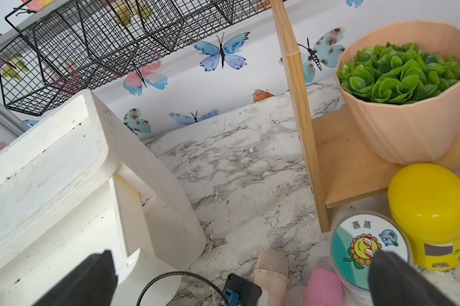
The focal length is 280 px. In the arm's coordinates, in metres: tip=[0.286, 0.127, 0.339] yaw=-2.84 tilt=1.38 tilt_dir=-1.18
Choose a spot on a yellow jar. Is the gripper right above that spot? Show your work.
Yellow jar: pixel (430, 214)
Going straight down, the gripper lands: below the picture
Error right in the picture ~ 0.110 m
Error up in the picture ~ 0.115 m
Picture right, in the arm's axes = (cos(yaw), sin(yaw)) = (cos(-2.84), sin(-2.84)) = (-0.955, -0.297)
Picture up, in the arm's axes = (-sin(yaw), cos(yaw)) = (0.297, -0.955)
Move = error right * picture right + error up * picture up = 0.110 * (-0.955, -0.297) + 0.115 * (0.297, -0.955) = (-0.071, -0.142) m
Goal = tip + move = (0.286, 0.127) + (-0.071, -0.142) = (0.215, -0.015) m
Distance to move = sqrt((-0.071)**2 + (-0.142)**2) = 0.159 m
Lined up (within 0.02 m)? 0.159 >= 0.02, so no
